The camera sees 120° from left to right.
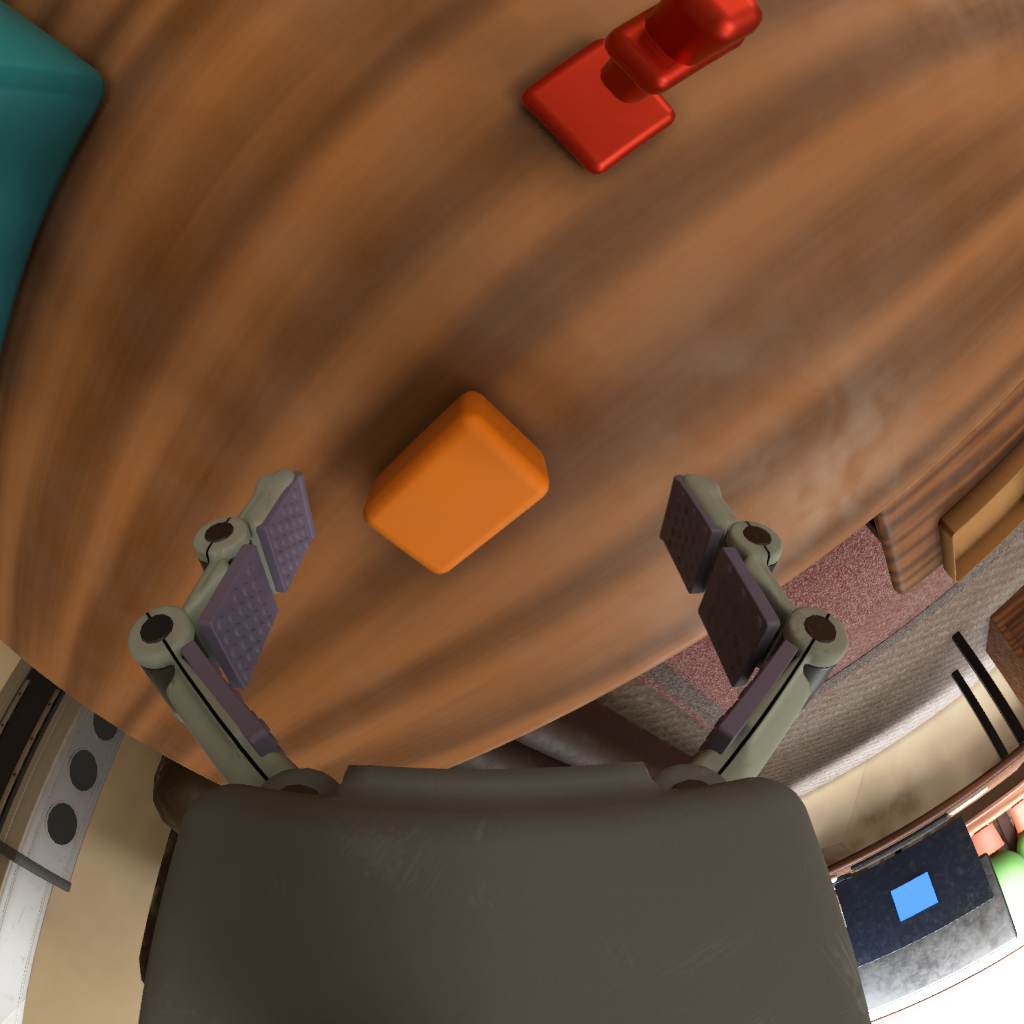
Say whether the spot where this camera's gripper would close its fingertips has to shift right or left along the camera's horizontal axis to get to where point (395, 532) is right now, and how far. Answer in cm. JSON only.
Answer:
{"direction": "left", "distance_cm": 3.1}

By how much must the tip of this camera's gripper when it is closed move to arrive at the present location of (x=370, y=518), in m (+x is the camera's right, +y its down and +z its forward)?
(-0.039, 0.005, 0.013)

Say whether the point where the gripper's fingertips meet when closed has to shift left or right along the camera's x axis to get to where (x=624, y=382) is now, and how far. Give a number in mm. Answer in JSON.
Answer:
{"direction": "right", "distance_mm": 44}

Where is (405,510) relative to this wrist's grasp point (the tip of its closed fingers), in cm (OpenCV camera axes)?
(-2.7, 0.2, 1.2)

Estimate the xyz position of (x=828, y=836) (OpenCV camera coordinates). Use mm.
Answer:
(2107, 2160, 2260)

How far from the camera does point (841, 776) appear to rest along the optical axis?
2.476 m

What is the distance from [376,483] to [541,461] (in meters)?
0.057

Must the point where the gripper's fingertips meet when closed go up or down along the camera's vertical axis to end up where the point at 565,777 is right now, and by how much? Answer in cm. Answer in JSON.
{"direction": "down", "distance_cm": 3.5}

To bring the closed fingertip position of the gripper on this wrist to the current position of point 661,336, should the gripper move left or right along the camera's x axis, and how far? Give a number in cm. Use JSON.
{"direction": "right", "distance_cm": 5.6}

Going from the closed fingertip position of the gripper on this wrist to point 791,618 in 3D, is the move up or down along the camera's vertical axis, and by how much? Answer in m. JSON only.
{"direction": "down", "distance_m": 0.024}

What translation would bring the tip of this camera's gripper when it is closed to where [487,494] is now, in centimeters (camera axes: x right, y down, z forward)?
(-0.1, -0.3, 1.0)

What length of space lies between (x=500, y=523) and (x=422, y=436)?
1.49 inches

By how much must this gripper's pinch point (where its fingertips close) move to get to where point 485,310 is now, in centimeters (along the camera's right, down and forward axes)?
(-0.1, -5.9, 0.2)

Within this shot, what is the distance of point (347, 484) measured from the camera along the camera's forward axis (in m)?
0.175

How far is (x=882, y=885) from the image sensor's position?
4.423 ft

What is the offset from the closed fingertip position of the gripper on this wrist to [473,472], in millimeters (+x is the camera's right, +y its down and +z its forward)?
(-5, -9, 5)

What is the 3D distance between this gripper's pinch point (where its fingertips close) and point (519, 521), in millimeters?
49

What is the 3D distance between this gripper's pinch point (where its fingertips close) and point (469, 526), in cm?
1.9

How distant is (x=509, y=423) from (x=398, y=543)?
54 mm

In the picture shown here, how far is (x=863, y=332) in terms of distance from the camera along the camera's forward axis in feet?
0.474
